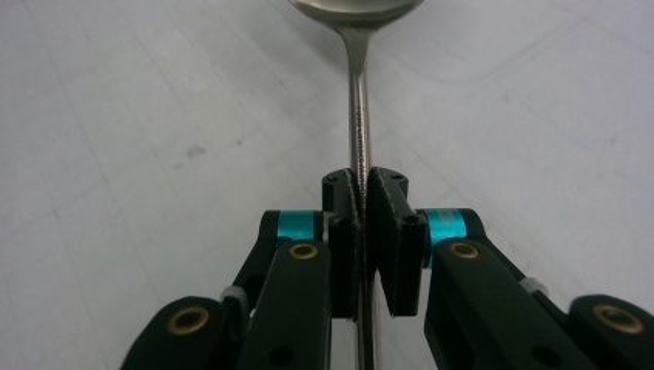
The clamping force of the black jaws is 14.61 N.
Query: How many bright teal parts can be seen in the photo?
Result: Two teal parts
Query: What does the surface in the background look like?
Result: It is a flat, whitish-grey surface with faint lines and a few smudges.
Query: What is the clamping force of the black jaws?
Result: The clamping force of the black jaws is 14.61 N.
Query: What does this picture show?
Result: A black robotic gripper is holding a metal spoon by its handle above a pale surface.
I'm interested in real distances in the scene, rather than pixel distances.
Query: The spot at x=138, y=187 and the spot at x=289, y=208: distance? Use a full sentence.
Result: As the crow flies, the spot at x=138, y=187 to the spot at x=289, y=208 is 73 mm.
